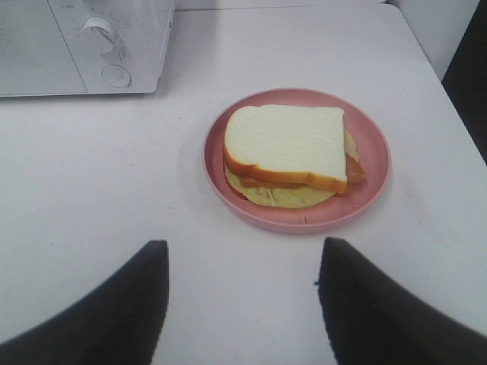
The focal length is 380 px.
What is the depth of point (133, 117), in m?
0.519
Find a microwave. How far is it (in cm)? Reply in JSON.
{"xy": [65, 47], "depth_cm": 46.5}
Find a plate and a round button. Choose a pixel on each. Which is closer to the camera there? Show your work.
Plate: pixel (333, 212), depth ≈ 40.7 cm
Round button: pixel (116, 75), depth ≈ 49.8 cm
Compare the depths: 40.7 < 49.8
Closer to the camera: plate
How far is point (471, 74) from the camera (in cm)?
58.5
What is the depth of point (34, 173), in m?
0.462
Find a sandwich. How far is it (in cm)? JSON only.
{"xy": [286, 159], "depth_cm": 39.4}
